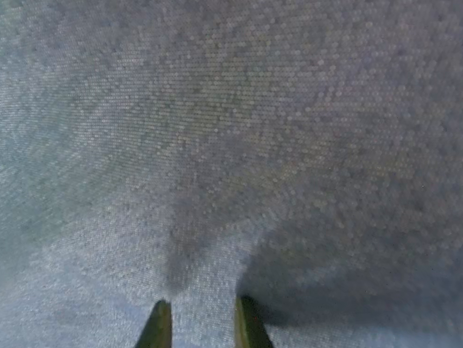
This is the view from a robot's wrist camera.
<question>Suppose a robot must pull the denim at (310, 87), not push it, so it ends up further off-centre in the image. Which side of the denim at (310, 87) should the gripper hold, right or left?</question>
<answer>Right.</answer>
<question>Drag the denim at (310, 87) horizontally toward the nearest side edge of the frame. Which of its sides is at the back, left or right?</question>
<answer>Left.</answer>
